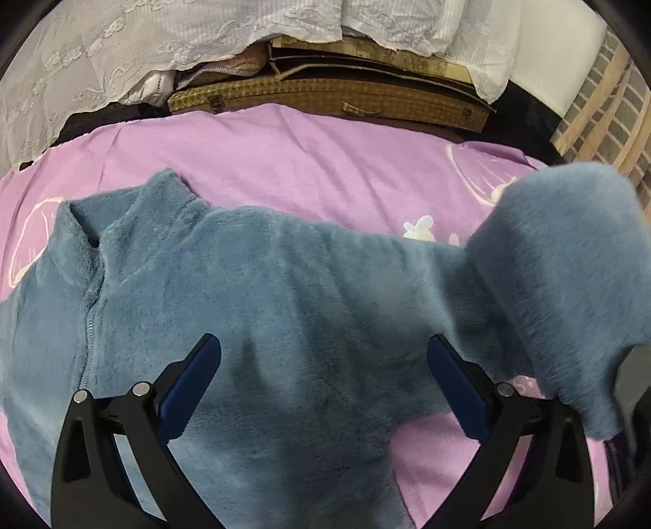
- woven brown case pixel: <326, 102>
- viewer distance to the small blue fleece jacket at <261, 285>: 15 cm
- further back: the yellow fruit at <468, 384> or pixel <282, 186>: can't see any yellow fruit
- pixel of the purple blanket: <326, 163>
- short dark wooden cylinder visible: no
